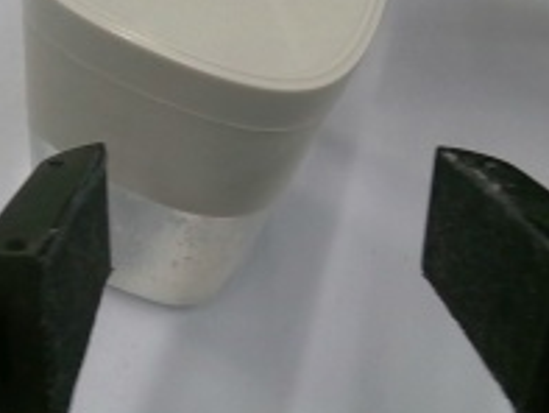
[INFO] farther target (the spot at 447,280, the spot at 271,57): The spot at 271,57
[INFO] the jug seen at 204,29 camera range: 12.2 cm
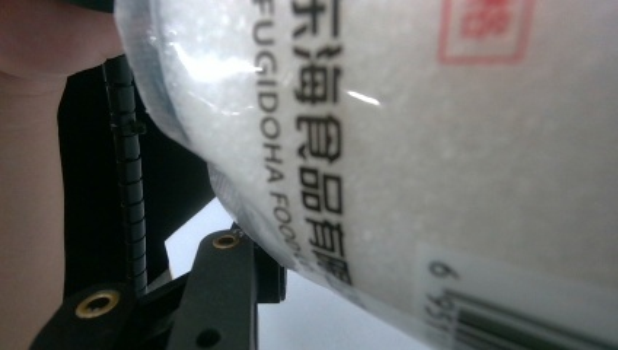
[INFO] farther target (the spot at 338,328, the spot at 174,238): The spot at 174,238
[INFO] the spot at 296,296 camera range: 26.0 cm
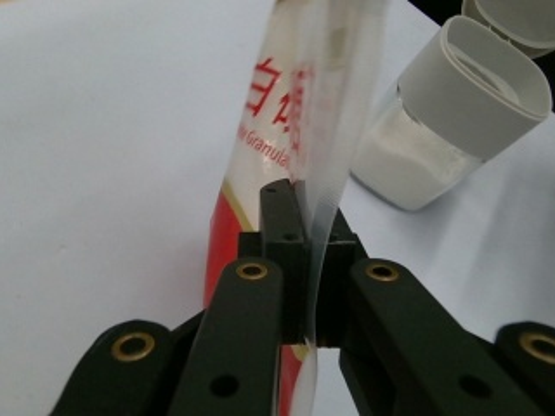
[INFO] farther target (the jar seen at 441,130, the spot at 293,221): The jar seen at 441,130
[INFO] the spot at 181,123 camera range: 24.1 cm
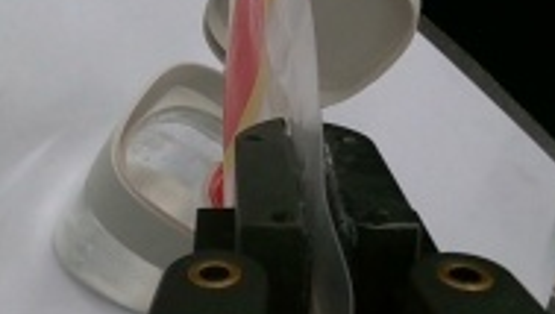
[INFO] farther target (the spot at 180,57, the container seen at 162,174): The spot at 180,57
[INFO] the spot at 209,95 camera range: 27.6 cm
